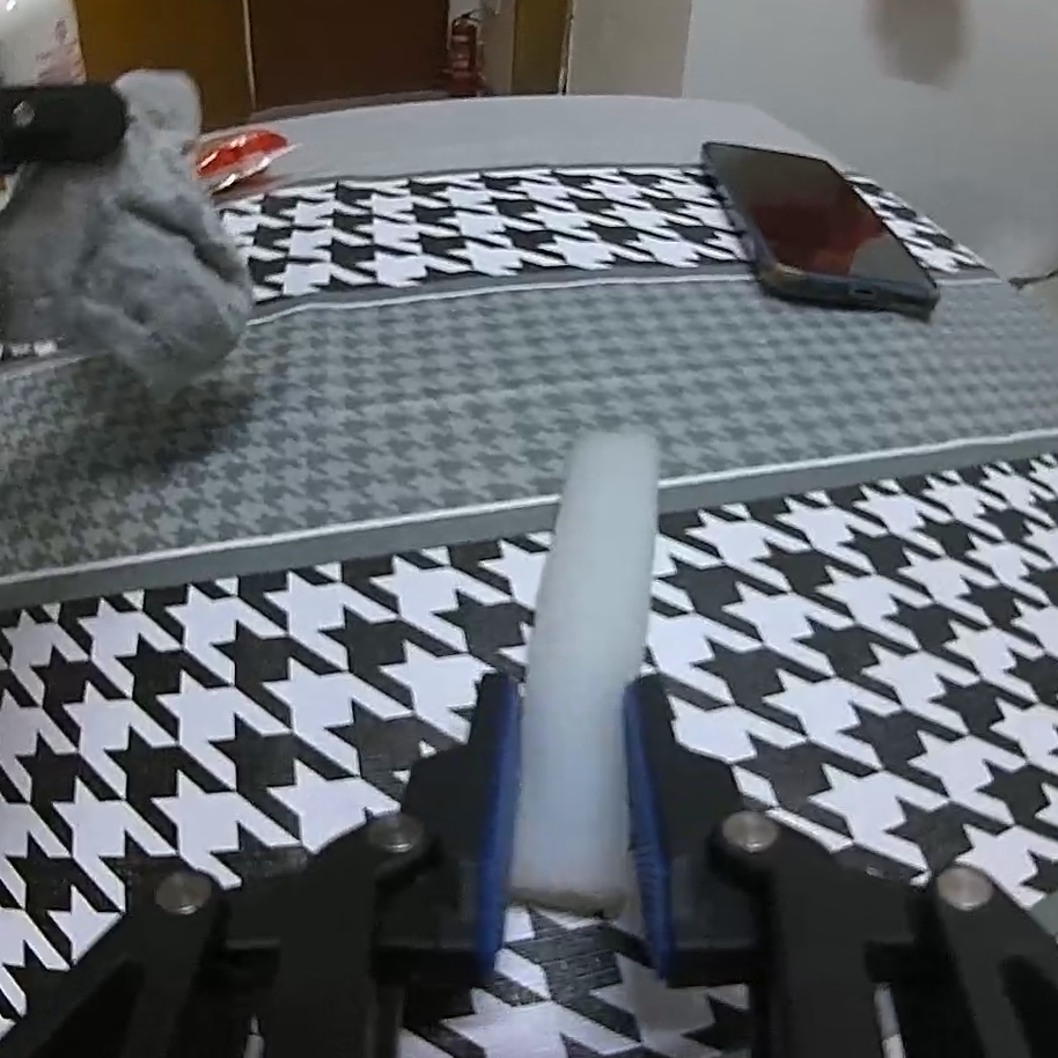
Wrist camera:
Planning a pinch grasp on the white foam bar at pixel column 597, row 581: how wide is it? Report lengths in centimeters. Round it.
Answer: 2 cm, roughly.
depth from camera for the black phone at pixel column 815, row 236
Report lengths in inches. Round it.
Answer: The depth is 11 in.
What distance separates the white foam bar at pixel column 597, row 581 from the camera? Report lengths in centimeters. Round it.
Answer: Its depth is about 14 cm.
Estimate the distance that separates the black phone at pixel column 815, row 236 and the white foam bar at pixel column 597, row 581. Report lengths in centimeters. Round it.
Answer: Close to 21 cm.
